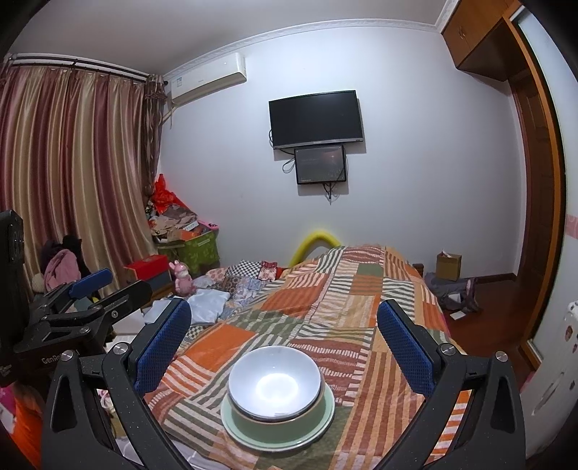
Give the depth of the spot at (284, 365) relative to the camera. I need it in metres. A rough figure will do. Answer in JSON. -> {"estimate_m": 0.3}
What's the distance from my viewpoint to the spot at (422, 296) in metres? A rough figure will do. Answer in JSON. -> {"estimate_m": 0.6}
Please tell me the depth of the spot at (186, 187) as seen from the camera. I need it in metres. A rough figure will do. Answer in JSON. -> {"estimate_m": 2.1}
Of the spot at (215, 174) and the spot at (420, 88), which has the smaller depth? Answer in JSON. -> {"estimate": "spot at (420, 88)"}
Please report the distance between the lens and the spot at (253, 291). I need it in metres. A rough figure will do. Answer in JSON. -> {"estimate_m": 1.3}
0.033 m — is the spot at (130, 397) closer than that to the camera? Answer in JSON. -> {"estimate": false}
